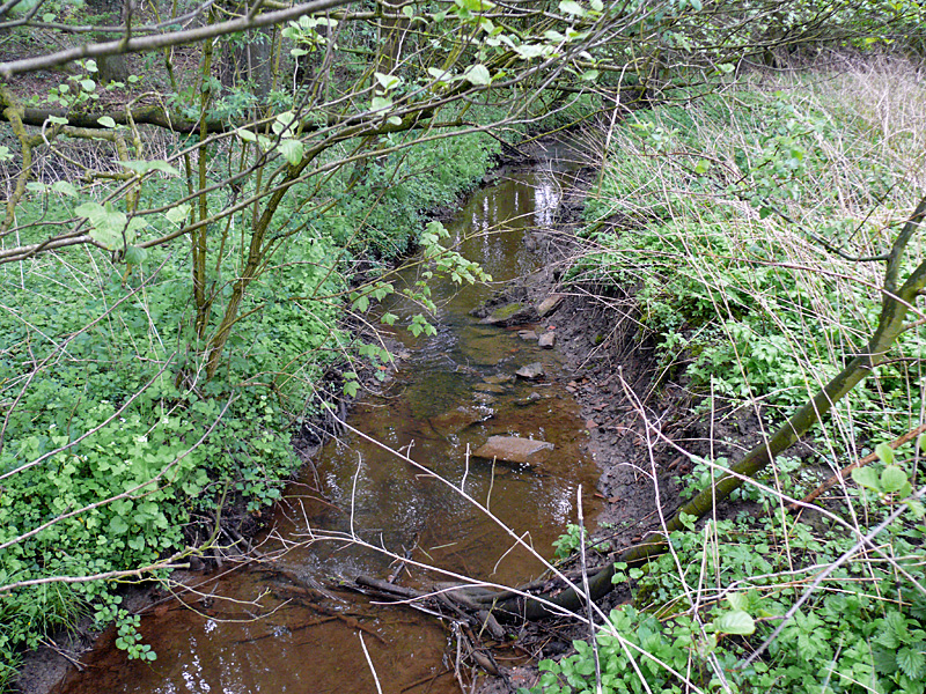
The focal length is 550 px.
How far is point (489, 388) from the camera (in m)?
5.24
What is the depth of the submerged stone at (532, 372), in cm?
543.4
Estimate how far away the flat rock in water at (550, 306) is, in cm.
664.8
